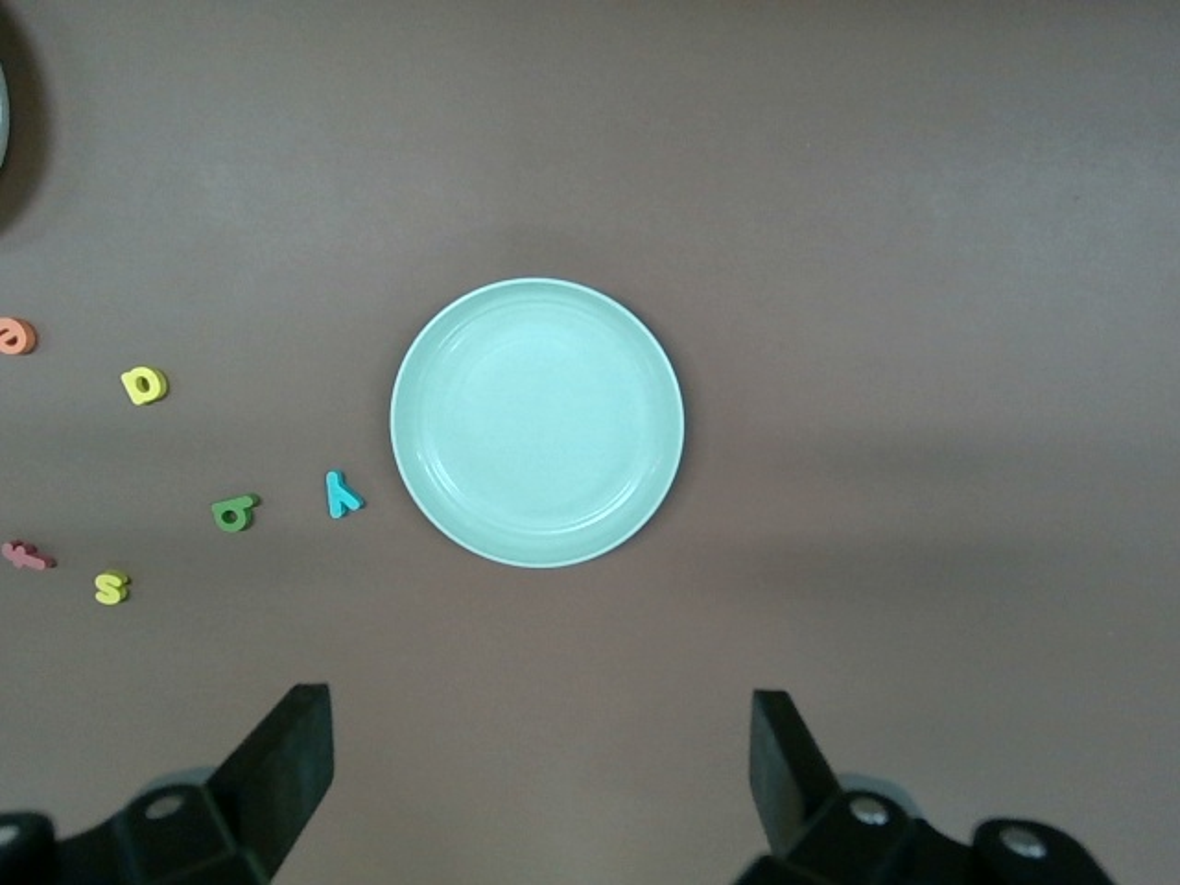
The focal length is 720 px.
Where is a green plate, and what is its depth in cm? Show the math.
Position in the image: (539, 410)
Opposite edges: (391, 423), (683, 423)
Size in the image = 683 − 391 = 292 px
Real size ≈ 19.7 cm
Depth = focal length × real size ÷ size in the image = 720 × 19.7 ÷ 292 = 48.6 cm
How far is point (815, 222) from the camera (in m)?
0.473
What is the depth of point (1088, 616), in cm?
52.4
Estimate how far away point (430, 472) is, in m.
0.505
